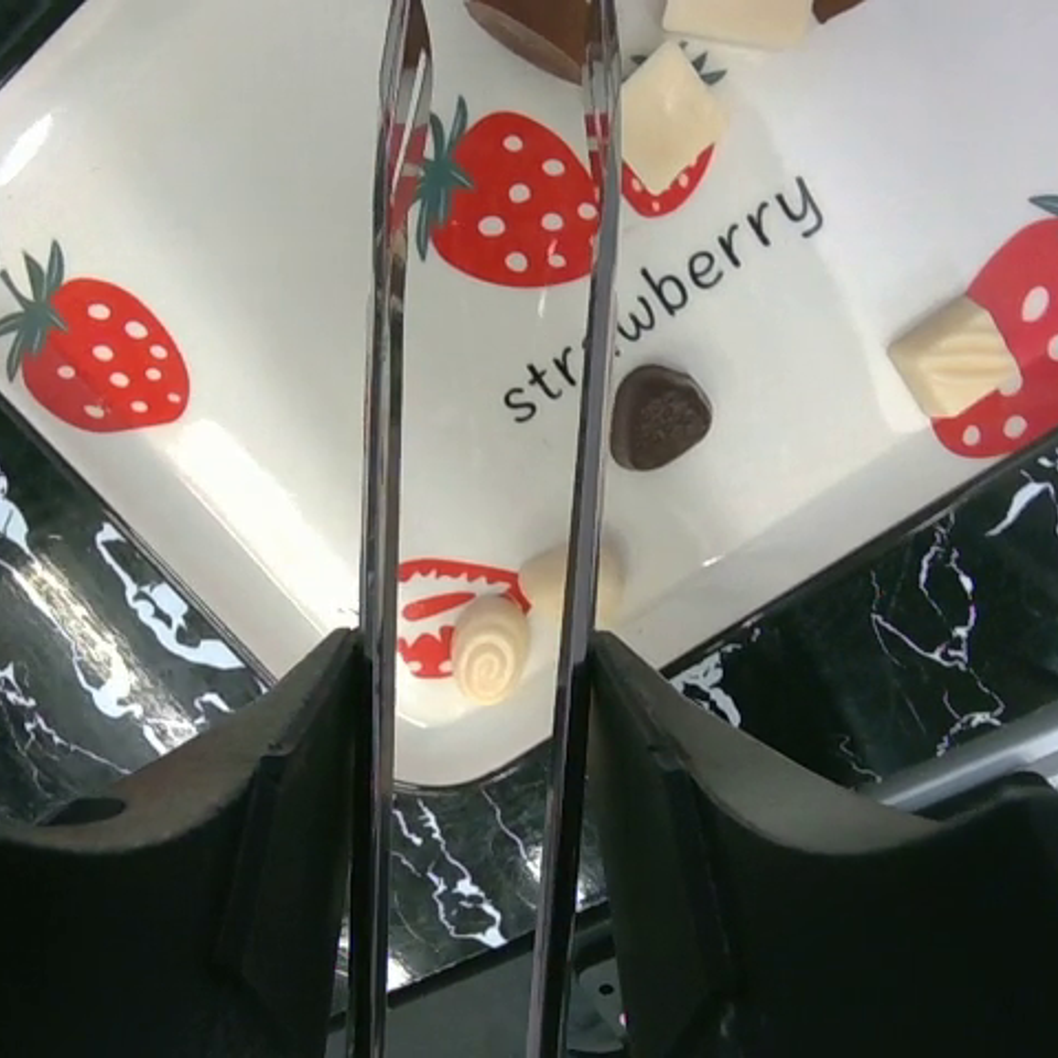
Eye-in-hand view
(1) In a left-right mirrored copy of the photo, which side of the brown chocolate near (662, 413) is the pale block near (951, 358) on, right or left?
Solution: Left
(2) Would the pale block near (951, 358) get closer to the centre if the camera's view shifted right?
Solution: Yes
